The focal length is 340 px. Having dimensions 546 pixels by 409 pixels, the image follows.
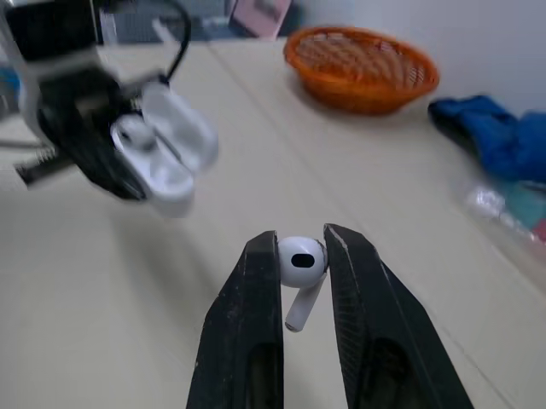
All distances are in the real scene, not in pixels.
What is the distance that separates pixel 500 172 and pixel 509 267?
123 millimetres

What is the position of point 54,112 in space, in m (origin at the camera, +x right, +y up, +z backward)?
(-0.123, 0.053, -0.185)

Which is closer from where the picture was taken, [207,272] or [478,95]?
[207,272]

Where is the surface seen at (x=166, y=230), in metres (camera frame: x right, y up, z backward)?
(-0.114, -0.025, -0.353)

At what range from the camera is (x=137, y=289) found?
30.4 centimetres

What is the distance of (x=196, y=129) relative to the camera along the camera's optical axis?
0.505ft

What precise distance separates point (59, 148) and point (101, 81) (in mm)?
48

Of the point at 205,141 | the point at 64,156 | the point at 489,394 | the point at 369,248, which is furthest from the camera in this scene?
the point at 489,394

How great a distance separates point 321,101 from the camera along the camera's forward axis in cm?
59.3

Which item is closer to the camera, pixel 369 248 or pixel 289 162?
pixel 369 248

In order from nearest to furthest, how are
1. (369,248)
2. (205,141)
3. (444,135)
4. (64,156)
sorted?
(369,248), (205,141), (64,156), (444,135)

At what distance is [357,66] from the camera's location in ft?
2.223

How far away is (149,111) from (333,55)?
1.967 ft

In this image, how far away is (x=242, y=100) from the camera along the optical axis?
0.569 metres

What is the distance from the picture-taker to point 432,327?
63mm

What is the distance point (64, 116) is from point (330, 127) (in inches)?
16.92

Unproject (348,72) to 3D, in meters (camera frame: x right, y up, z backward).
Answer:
(0.150, 0.272, -0.668)

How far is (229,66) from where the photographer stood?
2.121 ft

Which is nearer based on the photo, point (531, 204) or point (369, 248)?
point (369, 248)

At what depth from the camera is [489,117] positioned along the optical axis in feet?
1.654

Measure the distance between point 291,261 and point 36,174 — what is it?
183 millimetres

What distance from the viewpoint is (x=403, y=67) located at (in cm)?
64.4
